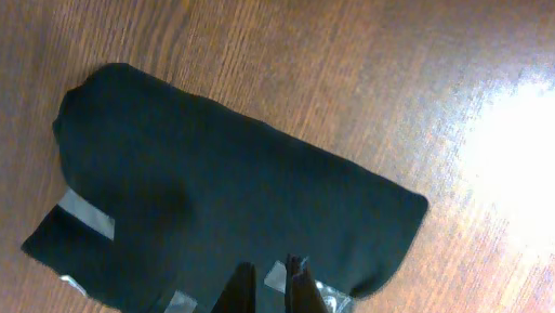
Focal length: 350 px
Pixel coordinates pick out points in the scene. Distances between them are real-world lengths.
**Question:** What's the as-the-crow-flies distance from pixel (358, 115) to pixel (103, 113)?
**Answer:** 15.5 cm.

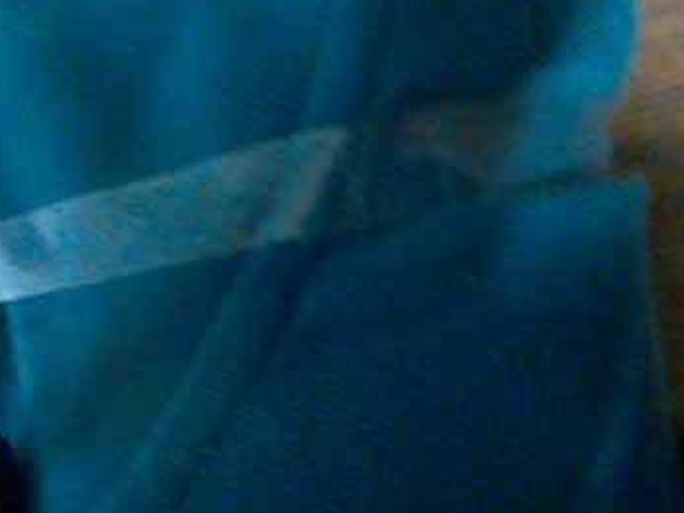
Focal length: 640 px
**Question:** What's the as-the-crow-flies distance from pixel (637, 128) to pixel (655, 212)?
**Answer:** 1.5 cm.

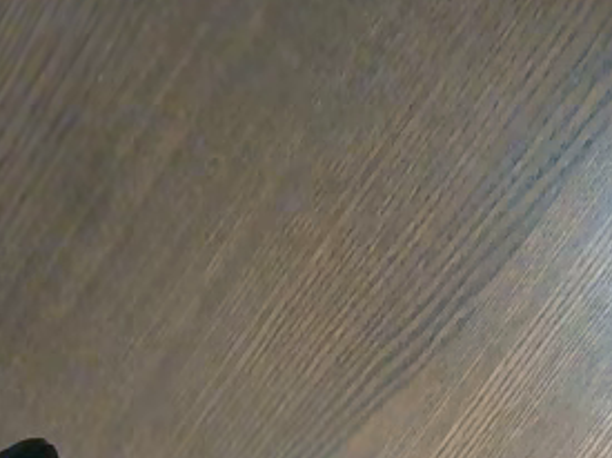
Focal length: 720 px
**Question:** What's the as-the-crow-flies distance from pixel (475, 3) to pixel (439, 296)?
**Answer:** 11.5 cm.

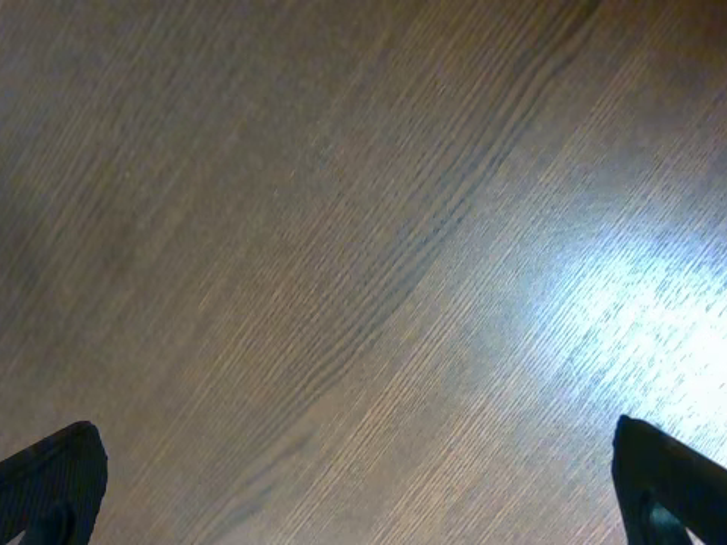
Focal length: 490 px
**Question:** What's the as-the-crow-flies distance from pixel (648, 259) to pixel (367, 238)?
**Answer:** 16.6 cm.

